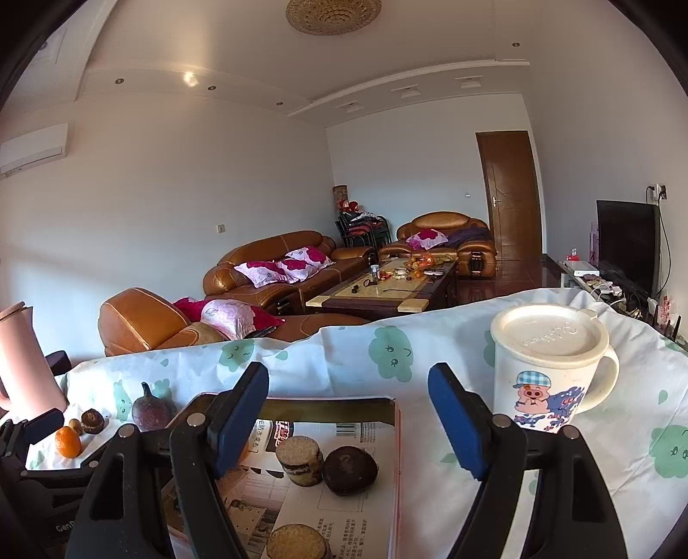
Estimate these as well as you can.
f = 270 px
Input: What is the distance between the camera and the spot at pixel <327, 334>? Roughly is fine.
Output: 30 cm
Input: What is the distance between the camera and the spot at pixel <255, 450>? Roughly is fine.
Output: 21 cm
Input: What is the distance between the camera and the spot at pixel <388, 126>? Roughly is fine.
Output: 379 cm
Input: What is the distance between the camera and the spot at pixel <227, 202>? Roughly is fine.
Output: 269 cm
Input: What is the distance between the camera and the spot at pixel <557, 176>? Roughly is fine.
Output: 238 cm
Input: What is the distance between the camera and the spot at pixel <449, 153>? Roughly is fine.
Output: 355 cm
